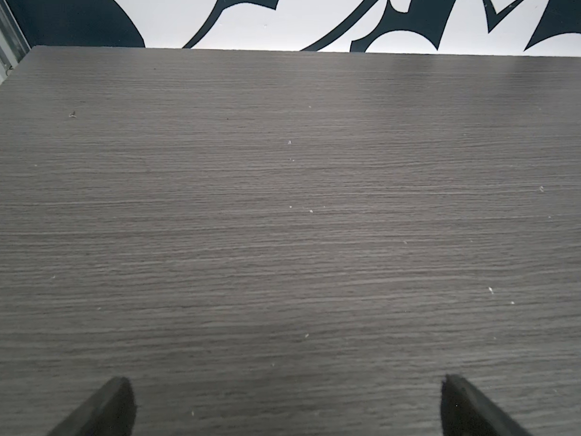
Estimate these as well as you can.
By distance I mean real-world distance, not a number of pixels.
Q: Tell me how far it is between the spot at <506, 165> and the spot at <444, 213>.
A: About 9.0cm
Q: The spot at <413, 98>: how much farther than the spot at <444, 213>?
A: About 9.6cm
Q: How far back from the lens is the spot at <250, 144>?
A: About 27.5cm
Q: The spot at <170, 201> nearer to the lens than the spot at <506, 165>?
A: Yes
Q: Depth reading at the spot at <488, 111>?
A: About 32.8cm
